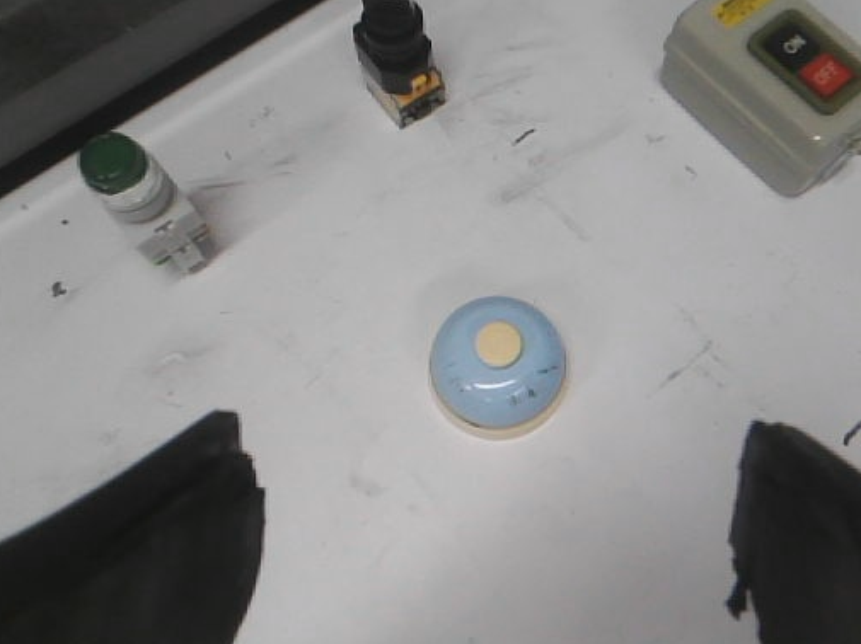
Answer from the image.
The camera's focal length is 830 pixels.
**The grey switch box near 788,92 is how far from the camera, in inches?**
14.8 in.

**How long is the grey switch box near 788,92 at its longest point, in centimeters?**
10.4 cm.

